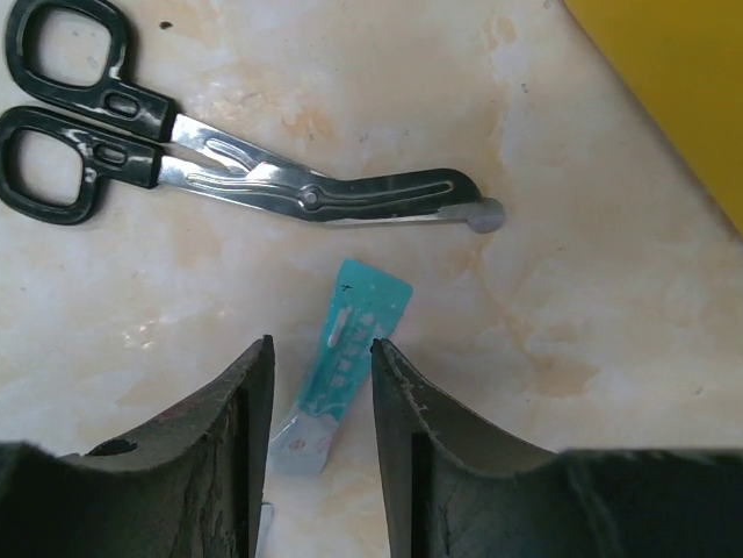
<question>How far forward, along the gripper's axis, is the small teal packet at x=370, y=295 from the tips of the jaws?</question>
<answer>That'd be 0.016 m.</answer>
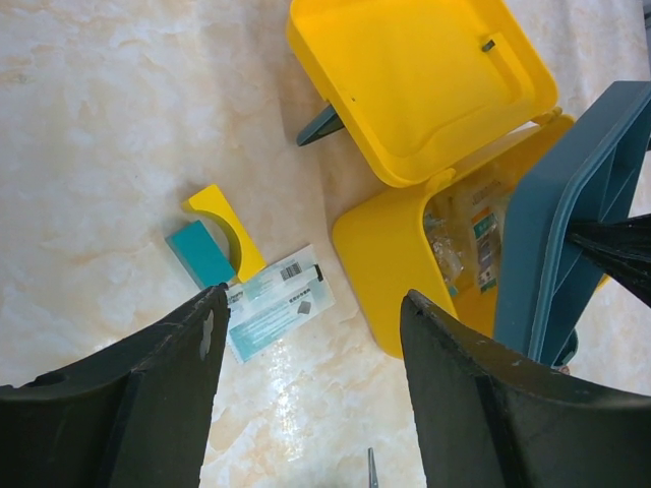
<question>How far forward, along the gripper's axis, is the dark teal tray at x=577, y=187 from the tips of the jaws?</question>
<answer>That'd be 0.080 m.</answer>
